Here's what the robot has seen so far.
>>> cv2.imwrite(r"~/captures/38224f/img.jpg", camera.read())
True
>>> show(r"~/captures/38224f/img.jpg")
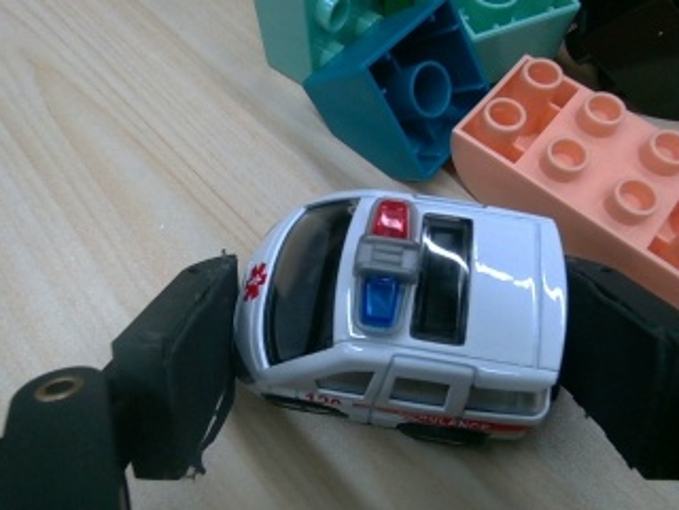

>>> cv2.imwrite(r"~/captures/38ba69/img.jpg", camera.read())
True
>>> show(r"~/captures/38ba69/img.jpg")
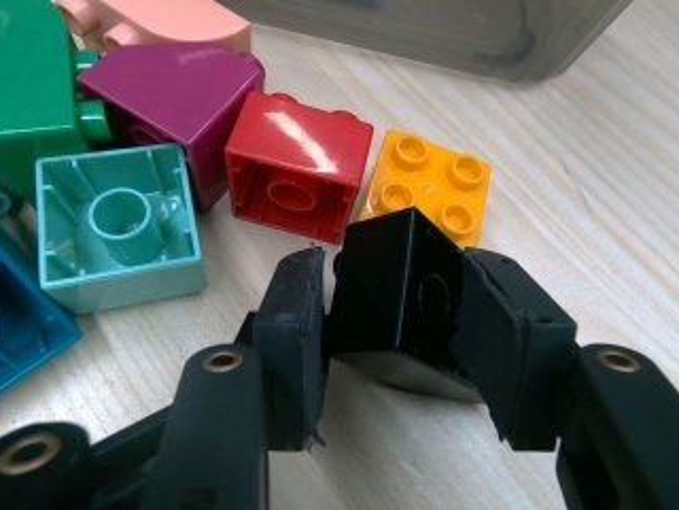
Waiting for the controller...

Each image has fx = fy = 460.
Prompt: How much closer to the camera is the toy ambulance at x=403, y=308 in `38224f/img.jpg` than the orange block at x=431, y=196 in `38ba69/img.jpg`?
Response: 4.8 centimeters.

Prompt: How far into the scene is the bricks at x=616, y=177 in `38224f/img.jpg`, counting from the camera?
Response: 10.1 centimeters.

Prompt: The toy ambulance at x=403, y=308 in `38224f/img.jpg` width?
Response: 5.7 centimeters.

